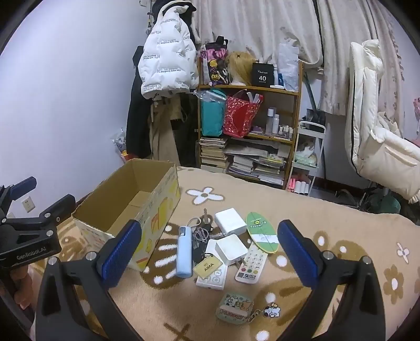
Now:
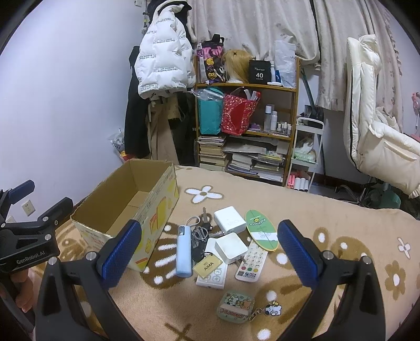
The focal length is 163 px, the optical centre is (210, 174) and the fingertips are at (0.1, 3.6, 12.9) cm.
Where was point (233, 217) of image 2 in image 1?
[234, 219]
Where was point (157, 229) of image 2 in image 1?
[158, 229]
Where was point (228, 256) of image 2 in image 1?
[228, 258]
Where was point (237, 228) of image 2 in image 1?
[238, 229]
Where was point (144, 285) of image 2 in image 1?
[144, 285]
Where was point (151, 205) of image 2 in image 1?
[153, 205]
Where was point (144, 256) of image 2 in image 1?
[144, 255]
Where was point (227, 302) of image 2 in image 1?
[227, 303]
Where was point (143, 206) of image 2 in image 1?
[145, 205]
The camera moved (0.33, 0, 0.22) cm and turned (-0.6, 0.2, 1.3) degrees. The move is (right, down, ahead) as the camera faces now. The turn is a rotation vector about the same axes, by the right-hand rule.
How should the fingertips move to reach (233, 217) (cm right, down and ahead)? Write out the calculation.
Same point in image 1: (234, 219)
Lens distortion: small
Corrected for the turn = (234, 219) rotated by (0.6, -0.2, -1.3) degrees = (234, 217)
Shift in x = 234 - 233 = 1 px, too small to triangulate
Estimated depth ≈ 34.9 cm
Right of the camera ≈ 5.2 cm
Down from the camera ≈ 9.5 cm
Offset = (right, down, depth) - fingertips = (5.2, 9.5, 34.9) - (0.1, 3.6, 12.9) = (5.1, 5.9, 22.0) cm
Is that point where the fingertips would close? no
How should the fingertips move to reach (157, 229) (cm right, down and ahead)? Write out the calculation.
Same point in image 1: (158, 229)
Lens distortion: small
Corrected for the turn = (158, 229) rotated by (0.6, -0.2, -1.3) degrees = (159, 228)
Shift in x = 159 - 157 = 2 px, too small to triangulate
Estimated depth ≈ 31.8 cm
Right of the camera ≈ -11.2 cm
Down from the camera ≈ 11.6 cm
Offset = (right, down, depth) - fingertips = (-11.2, 11.6, 31.8) - (0.1, 3.6, 12.9) = (-11.3, 8.0, 18.9) cm
Is that point where the fingertips would close? no
